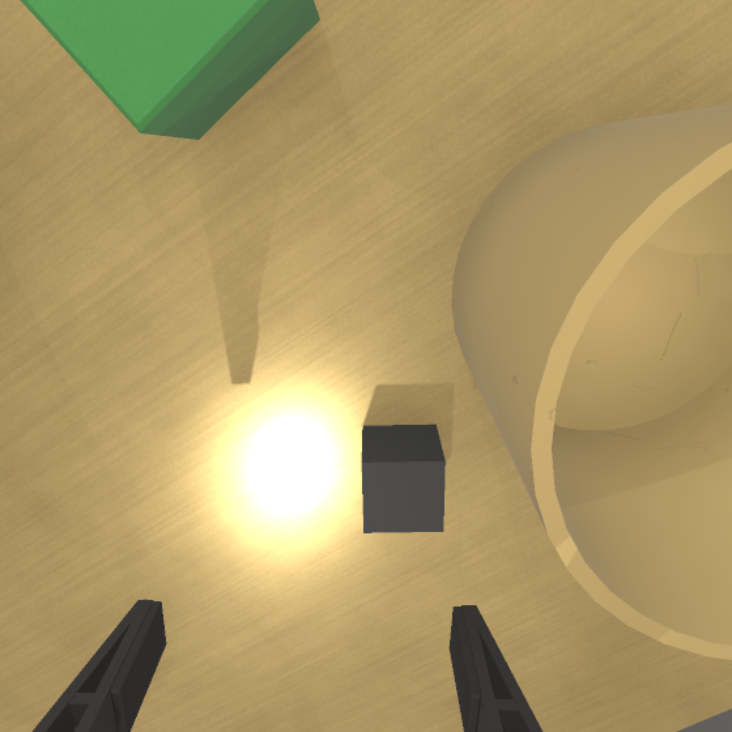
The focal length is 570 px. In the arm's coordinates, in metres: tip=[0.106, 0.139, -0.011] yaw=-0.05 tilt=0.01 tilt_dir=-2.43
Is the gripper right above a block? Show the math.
Block: at (403, 479)
Going straight down, the gripper lands at: (327, 477)
Offset right in the picture ≈ 0.022 m
Offset up in the picture ≈ 0.014 m
Picture right, in the arm's axes = (cos(yaw), sin(yaw)) = (cos(-0.05), sin(-0.05)) = (0.999, -0.050)
Picture up, in the arm's axes = (-sin(yaw), cos(yaw)) = (0.050, 0.999)
Move = offset right × picture right + offset up × picture up = 0.022 × (0.999, -0.050) + 0.014 × (0.050, 0.999) = (0.023, 0.013) m
Goal = tip + move = (0.106, 0.139) + (0.023, 0.013) = (0.129, 0.152) m
Distance to move = √(0.023² + 0.013²) = 0.026 m
Lined up (within 0.02 m)? 0.026 ≥ 0.02, so no
